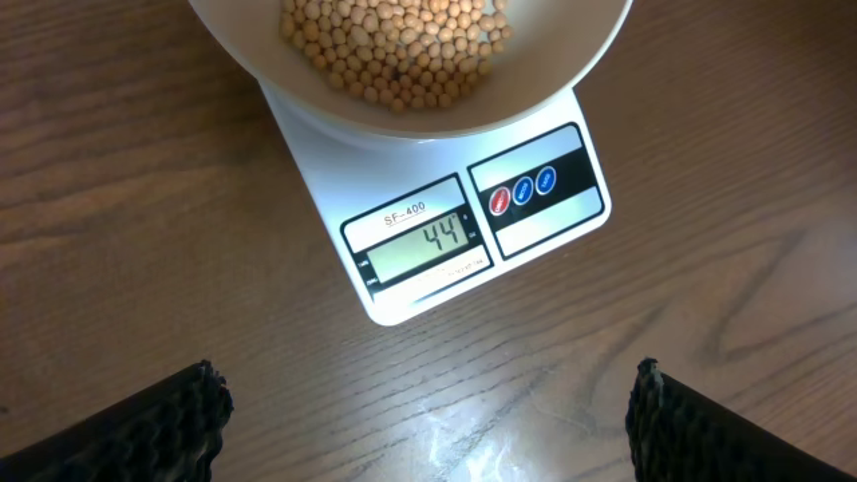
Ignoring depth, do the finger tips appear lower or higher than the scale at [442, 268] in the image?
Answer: lower
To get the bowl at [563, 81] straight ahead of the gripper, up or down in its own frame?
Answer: up
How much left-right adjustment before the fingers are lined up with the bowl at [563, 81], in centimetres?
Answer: 4.8 centimetres right
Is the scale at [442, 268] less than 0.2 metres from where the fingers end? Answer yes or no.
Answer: yes
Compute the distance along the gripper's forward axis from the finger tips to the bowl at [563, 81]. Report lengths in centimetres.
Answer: 9.6 centimetres
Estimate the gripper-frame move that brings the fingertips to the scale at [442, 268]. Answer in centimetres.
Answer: 0.6 centimetres right, then 4.4 centimetres down, then 13.4 centimetres forward
